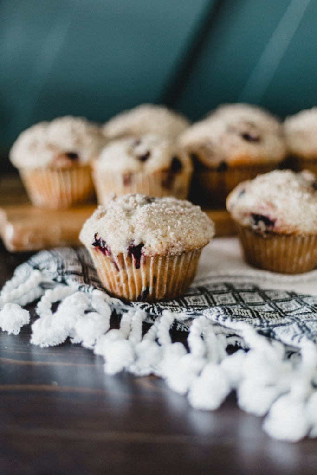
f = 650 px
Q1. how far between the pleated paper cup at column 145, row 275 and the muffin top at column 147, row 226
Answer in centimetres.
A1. ~2.9 cm

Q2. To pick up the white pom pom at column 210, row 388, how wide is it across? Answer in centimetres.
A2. ~2.2 cm

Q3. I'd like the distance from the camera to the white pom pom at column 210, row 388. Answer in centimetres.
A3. ~30.7 cm

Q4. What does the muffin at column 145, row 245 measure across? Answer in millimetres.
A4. ~71 mm

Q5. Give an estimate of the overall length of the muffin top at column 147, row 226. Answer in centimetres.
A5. ~7.6 cm

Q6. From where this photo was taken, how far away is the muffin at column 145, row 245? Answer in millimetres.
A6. ~368 mm

